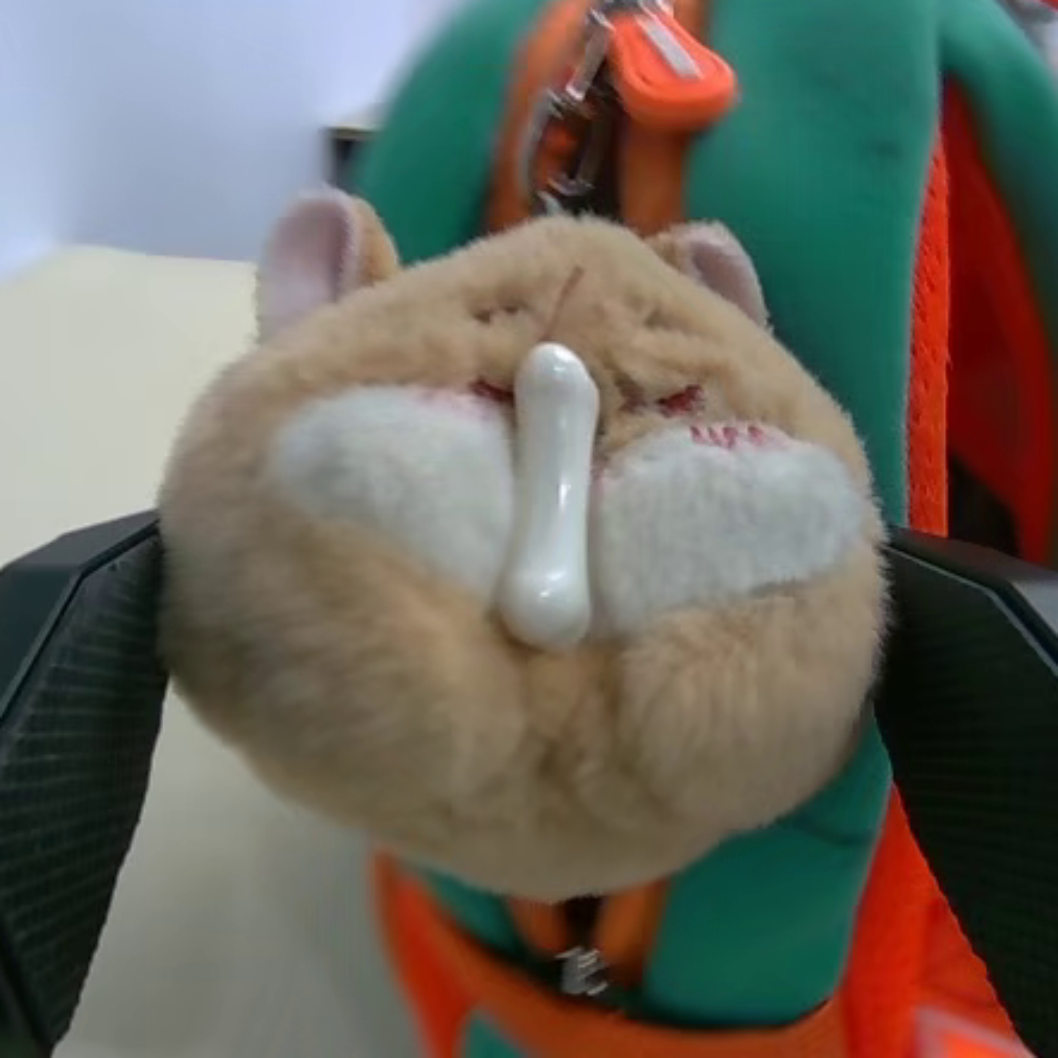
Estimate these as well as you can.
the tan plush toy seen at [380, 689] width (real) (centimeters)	6.6
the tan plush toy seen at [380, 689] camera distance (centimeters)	7.5
